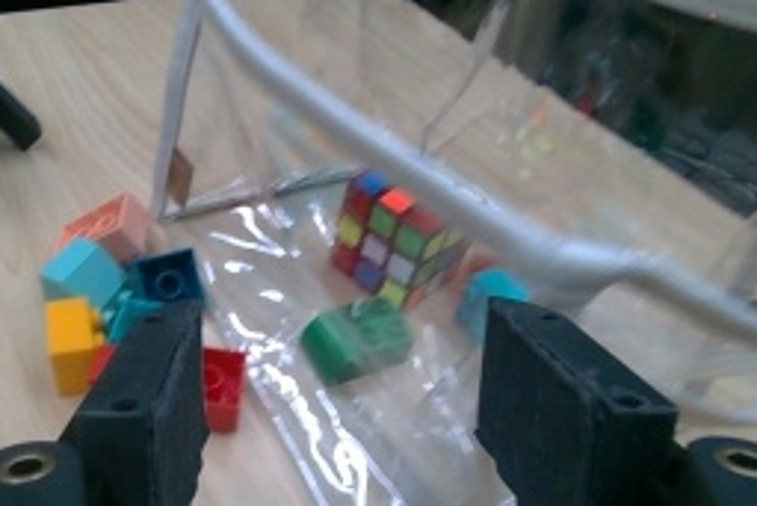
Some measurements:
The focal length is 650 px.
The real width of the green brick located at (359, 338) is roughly 3.5 centimeters.
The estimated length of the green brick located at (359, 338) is 5.3 centimeters.
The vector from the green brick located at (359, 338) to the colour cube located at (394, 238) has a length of 5.7 centimeters.
